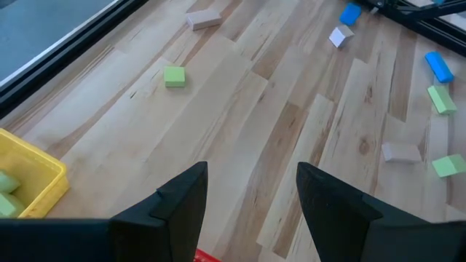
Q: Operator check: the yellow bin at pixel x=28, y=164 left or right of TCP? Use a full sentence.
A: To reach the yellow bin at pixel x=28, y=164, the hand has to go left.
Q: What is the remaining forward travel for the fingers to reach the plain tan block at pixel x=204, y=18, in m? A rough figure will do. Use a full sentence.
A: The forward distance from the fingertips along the approach axis to the plain tan block at pixel x=204, y=18 is 0.40 m.
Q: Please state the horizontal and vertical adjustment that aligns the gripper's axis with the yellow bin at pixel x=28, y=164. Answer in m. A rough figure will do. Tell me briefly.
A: It's 0.26 m to the left and 0.07 m down.
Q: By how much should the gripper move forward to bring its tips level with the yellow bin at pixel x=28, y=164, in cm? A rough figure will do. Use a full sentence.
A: To be level with the yellow bin at pixel x=28, y=164, the gripper must still advance 15 cm.
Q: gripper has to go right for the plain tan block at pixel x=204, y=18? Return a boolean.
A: False
